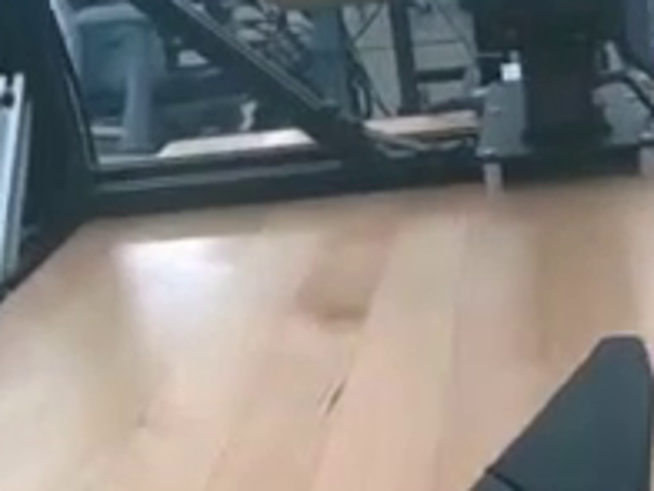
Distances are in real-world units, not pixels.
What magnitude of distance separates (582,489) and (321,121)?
70.3 centimetres

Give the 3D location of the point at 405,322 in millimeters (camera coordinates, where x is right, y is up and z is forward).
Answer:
(43, -40, 569)

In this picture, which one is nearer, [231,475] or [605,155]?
[231,475]

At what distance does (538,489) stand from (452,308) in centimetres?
50.2

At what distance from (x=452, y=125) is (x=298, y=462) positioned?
417 millimetres

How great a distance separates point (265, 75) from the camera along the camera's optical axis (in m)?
0.757

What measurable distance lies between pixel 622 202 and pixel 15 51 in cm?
41.6

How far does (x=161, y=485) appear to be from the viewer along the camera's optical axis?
466 millimetres

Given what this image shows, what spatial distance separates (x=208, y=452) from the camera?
0.485m

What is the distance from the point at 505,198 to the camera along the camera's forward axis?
2.364 feet

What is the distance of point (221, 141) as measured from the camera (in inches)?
33.85

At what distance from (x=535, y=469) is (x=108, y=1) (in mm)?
767

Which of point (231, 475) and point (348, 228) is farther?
point (348, 228)

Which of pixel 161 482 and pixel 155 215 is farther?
pixel 155 215

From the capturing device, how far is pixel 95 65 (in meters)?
0.860

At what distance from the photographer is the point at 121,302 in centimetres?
66.6

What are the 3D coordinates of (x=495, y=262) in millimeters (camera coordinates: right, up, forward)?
(98, -10, 619)

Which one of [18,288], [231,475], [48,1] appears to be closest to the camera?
[231,475]

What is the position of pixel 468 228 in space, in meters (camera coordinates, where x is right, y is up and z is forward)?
(0.090, 0.010, 0.678)

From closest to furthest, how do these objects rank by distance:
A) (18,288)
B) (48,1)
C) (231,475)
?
1. (231,475)
2. (18,288)
3. (48,1)

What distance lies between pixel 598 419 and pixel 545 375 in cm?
41.3

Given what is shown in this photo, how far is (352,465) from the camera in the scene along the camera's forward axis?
17.69 inches

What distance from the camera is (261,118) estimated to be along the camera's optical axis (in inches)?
34.60
